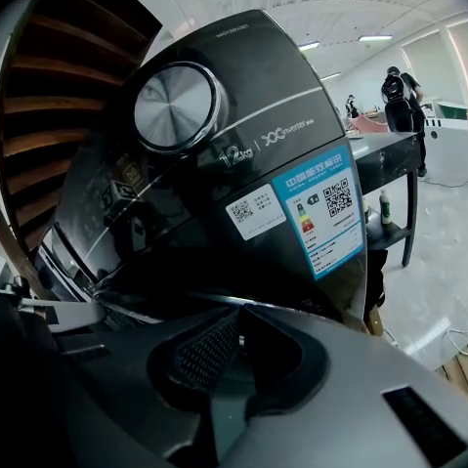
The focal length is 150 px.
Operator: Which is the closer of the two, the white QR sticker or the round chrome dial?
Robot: round chrome dial
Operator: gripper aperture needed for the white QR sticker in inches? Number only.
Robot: 1.5
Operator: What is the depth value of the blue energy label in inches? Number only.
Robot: 4.6
